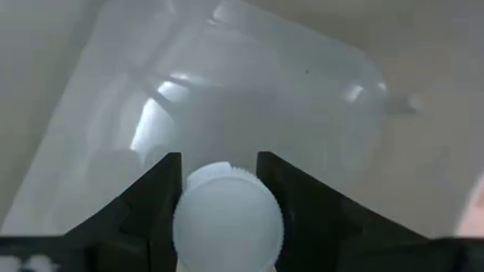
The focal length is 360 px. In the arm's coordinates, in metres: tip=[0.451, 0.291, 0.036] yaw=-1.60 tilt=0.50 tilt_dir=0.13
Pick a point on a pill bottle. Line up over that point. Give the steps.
Pill bottle: at (227, 225)
Where the gripper would land: (224, 169)
Gap right in the picture ≈ 0.001 m
Gap up in the picture ≈ -0.011 m
Picture right, in the arm's axes = (cos(yaw), sin(yaw)) = (cos(-1.60), sin(-1.60)) = (-0.029, -1.000)
Picture up, in the arm's axes = (-sin(yaw), cos(yaw)) = (1.000, -0.029)
Move = gap right × picture right + gap up × picture up = 0.001 × (-0.029, -1.000) + (-0.011) × (1.000, -0.029) = (-0.011, -0.001) m
Goal = tip + move = (0.451, 0.291) + (-0.011, -0.001) = (0.440, 0.290) m
Length of the move = √((-0.011)² + (-0.001)²) = 0.011 m
Lined up to begin with (within 0.02 m)? 0.011 < 0.02, so yes
